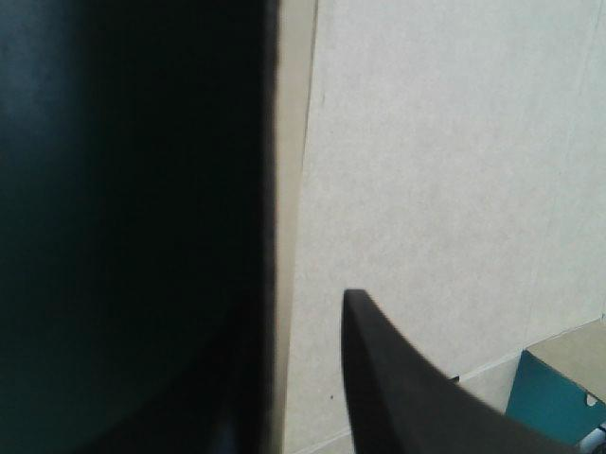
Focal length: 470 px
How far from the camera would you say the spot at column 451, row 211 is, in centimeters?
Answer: I'd estimate 21.4 cm.
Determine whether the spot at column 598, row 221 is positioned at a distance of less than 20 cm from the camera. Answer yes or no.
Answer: no
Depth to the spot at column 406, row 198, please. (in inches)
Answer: The depth is 7.7 in.
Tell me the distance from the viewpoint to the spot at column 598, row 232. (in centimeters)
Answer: It's roughly 30.5 cm from the lens.
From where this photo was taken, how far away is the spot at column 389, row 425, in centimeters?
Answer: It's about 6.5 cm away.
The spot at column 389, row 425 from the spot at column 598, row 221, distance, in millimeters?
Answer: Around 296 mm, point to point.
